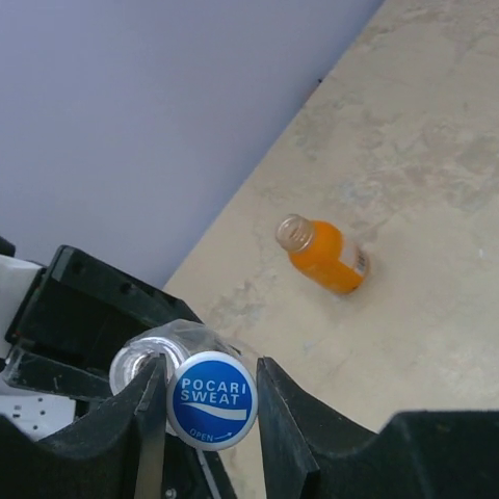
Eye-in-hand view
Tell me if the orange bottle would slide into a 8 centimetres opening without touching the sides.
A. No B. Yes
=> B
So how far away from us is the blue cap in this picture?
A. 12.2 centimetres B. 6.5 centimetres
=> A
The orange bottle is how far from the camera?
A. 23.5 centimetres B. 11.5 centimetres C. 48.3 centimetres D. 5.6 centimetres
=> C
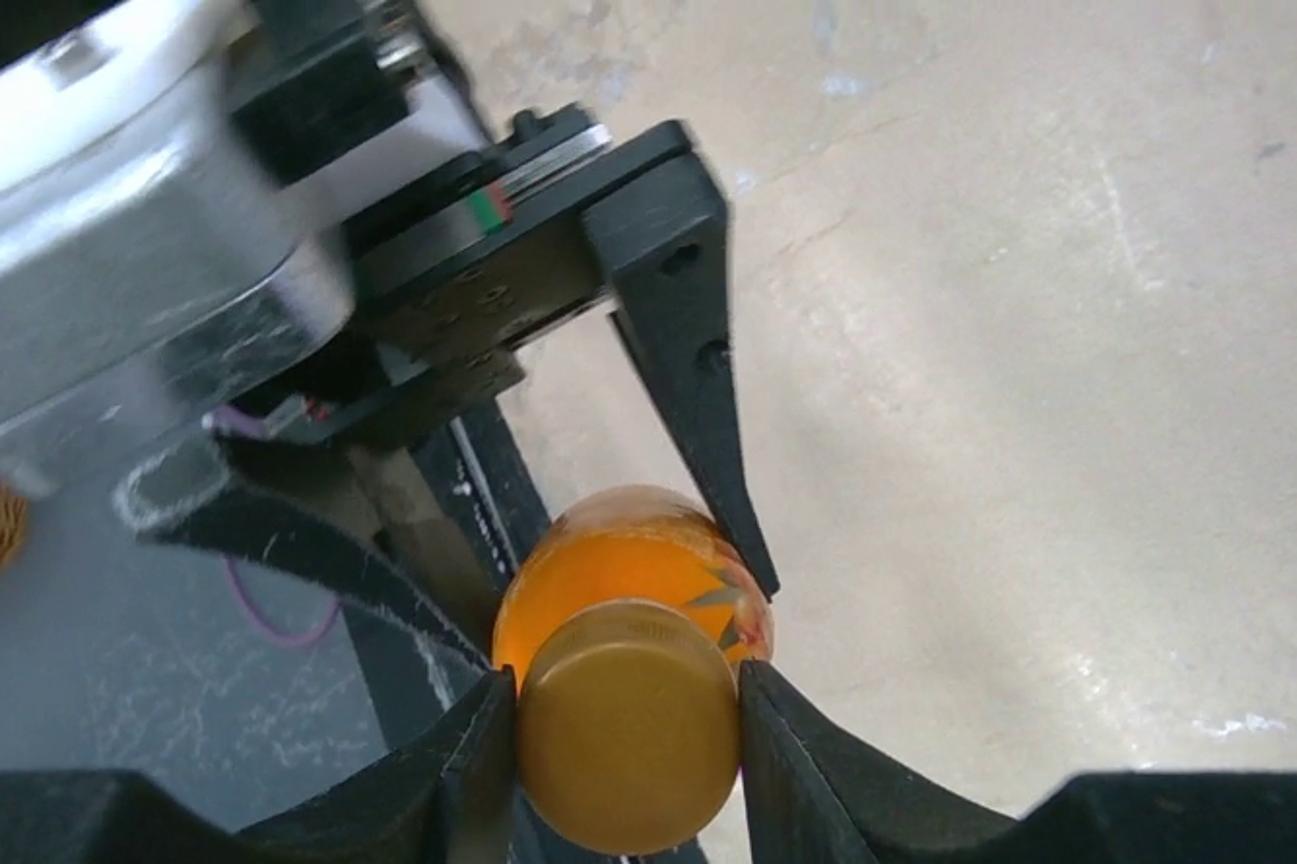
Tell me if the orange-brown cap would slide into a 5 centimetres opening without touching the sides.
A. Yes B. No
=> A
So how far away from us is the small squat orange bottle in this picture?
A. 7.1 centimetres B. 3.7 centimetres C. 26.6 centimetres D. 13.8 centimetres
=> D
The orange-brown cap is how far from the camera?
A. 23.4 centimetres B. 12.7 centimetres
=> B
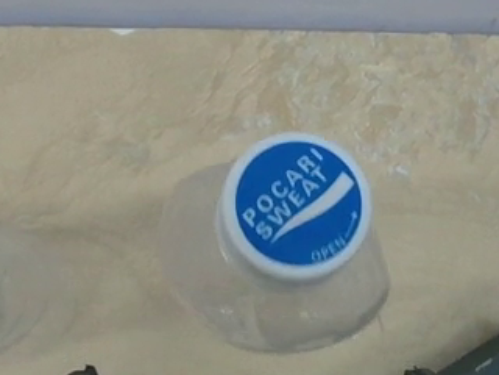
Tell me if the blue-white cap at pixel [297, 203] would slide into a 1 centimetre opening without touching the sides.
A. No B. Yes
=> A
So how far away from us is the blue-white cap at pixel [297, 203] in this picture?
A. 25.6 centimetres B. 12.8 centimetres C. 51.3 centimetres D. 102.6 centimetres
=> B
